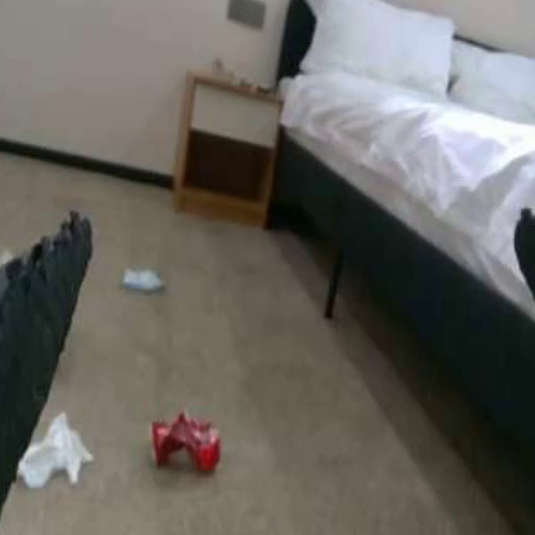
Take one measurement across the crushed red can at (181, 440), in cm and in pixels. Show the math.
Physical span ≈ 12.2 cm
Edge pixels: (152, 436), (221, 447)
Span in the image = √((221 − 152)² + (447 − 436)²) = 70 px
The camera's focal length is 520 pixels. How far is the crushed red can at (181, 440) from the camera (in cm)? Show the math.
Depth = focal length × physical span / span in the image = 520 × 12.2 / 70 = 90.6 cm
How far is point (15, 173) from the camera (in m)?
2.108
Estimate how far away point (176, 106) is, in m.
2.460
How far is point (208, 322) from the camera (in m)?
1.430
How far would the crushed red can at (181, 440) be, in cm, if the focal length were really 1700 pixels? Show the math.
Depth = focal length × physical span / span in the image = 1700 × 12.2 / 70 = 296.3 cm
